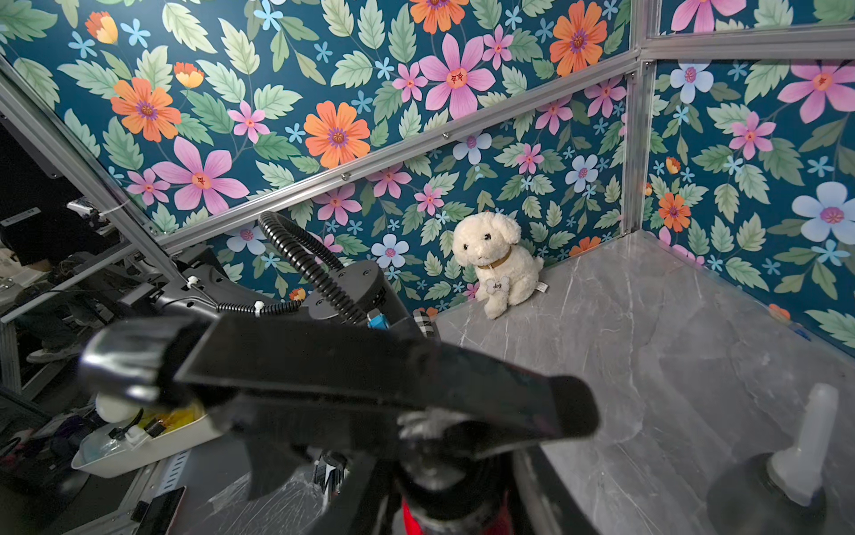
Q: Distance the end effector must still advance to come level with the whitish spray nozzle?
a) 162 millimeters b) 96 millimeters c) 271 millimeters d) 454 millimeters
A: b)
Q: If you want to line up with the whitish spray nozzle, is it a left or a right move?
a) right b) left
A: a)
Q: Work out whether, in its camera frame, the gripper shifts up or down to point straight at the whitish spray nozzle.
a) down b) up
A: a)
